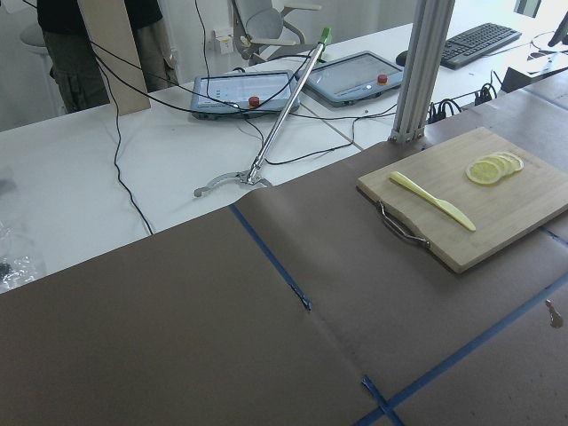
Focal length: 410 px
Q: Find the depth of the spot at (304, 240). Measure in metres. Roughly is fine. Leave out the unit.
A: 0.65
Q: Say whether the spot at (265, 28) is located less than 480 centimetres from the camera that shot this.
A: Yes.
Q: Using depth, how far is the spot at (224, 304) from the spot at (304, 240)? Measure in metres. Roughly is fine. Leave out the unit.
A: 0.16
